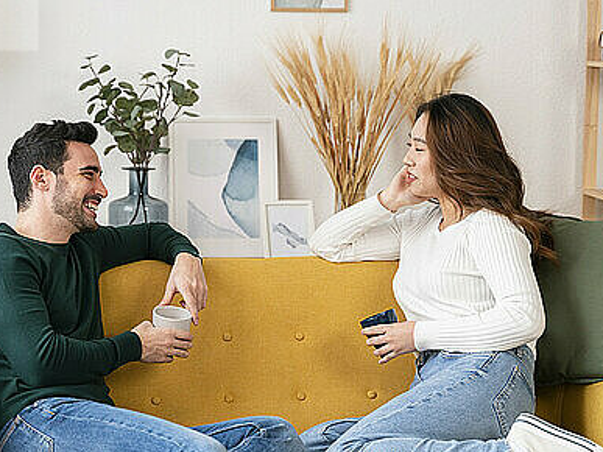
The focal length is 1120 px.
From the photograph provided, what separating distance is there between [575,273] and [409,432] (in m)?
0.63

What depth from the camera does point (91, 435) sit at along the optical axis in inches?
95.2

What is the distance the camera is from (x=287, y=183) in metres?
3.82

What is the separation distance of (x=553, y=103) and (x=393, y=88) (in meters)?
0.57

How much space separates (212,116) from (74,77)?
1.55 ft

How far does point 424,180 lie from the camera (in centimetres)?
286

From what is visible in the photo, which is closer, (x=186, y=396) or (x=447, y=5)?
(x=186, y=396)

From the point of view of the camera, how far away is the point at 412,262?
2929 mm

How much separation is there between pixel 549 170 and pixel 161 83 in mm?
1372

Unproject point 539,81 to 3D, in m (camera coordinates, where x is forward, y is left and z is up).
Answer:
(3.87, -0.81, 0.49)

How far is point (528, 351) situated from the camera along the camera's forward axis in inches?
109

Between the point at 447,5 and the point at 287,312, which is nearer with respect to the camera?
the point at 287,312

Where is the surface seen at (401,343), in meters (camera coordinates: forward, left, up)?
(2.77, -0.25, -0.29)

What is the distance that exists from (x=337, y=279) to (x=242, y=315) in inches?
11.0

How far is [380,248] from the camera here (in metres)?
3.08

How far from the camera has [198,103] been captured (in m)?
3.74

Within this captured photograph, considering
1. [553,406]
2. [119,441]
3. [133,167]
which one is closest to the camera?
[119,441]

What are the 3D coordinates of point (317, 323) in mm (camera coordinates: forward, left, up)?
(3031, -42, -263)

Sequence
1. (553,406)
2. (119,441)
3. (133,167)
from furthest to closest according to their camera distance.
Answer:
1. (133,167)
2. (553,406)
3. (119,441)

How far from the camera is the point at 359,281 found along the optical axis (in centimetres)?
307

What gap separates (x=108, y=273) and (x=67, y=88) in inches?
38.1

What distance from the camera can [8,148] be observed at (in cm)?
369

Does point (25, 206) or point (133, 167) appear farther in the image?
point (133, 167)
